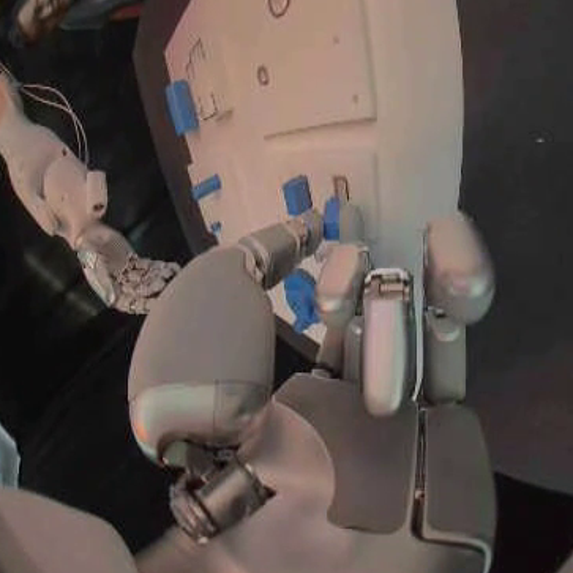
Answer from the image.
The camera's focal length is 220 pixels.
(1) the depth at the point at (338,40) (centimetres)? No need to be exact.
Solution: 9 cm
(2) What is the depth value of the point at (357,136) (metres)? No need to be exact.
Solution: 0.12 m
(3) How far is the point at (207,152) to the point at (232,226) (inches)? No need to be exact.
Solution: 4 in
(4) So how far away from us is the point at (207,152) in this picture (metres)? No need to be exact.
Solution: 0.27 m
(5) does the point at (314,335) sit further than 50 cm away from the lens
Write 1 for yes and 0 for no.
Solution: 0
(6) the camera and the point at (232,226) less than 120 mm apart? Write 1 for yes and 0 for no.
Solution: 0
